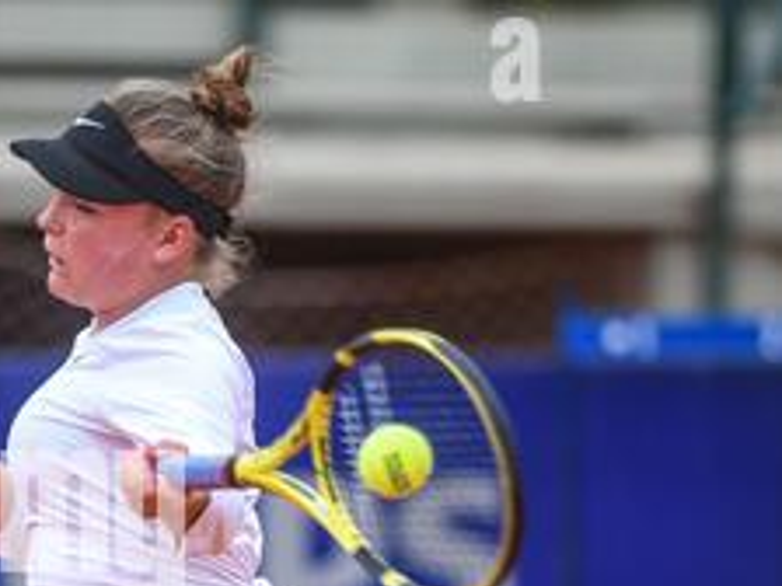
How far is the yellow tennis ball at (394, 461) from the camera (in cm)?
680.5
